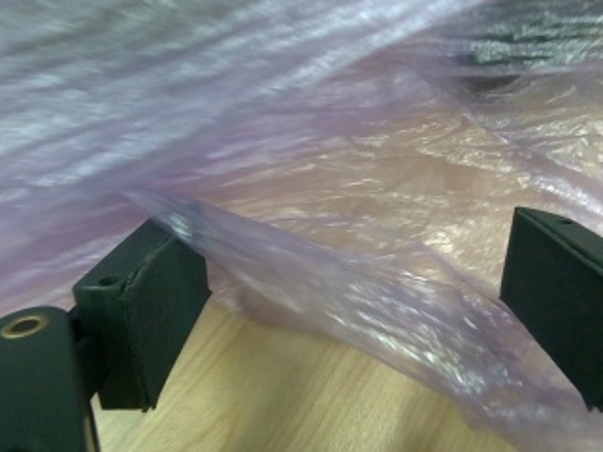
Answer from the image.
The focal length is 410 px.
farther of the spot at x=159, y=85 and the spot at x=191, y=424 ... The spot at x=159, y=85
Euclidean the spot at x=287, y=89–the spot at x=159, y=85 ... 4.6 centimetres
the spot at x=144, y=117 vs the spot at x=579, y=243 nearer ... The spot at x=579, y=243
the spot at x=191, y=424 → the spot at x=217, y=198 length ... 5.7 centimetres
